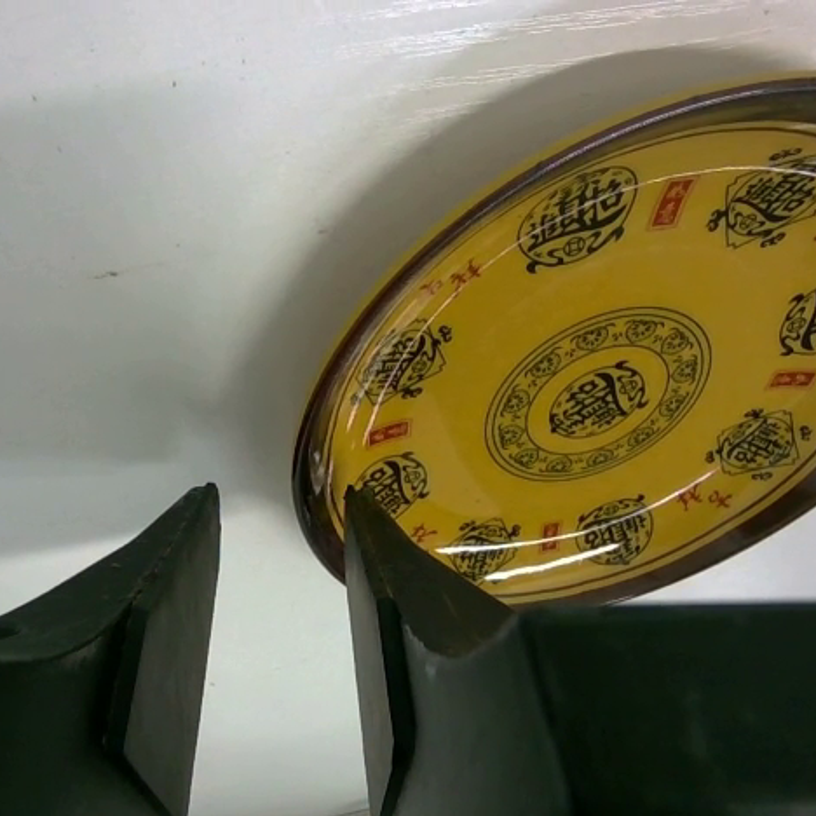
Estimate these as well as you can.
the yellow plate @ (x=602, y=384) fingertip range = 7.4 cm
